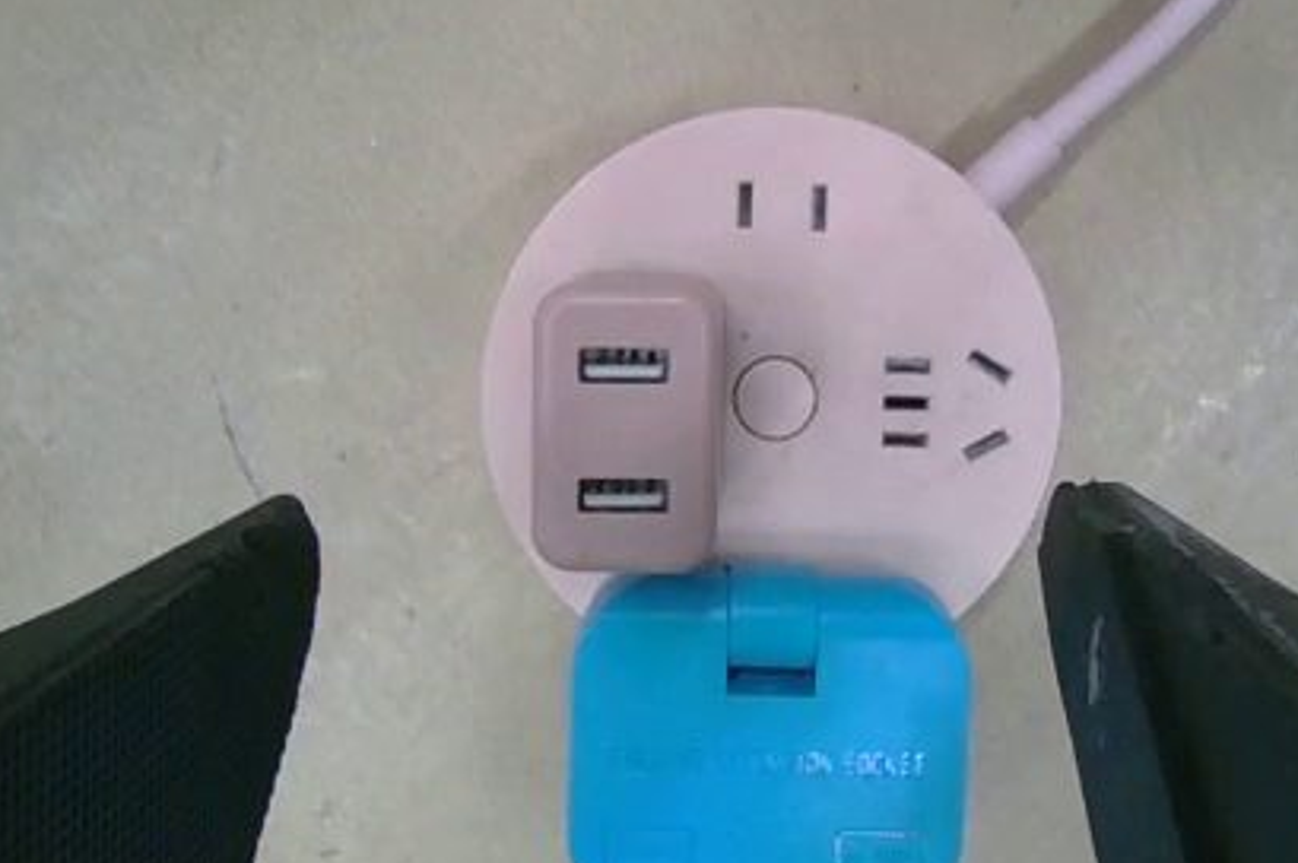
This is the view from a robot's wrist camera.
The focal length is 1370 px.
To get the socket at (779, 344) to the position of the mauve two-port USB charger at (626, 423), move it in camera terms 21 millimetres left, 9 millimetres down and 46 millimetres back.
In image terms, the vertical direction the socket must move to reach the blue adapter is down.
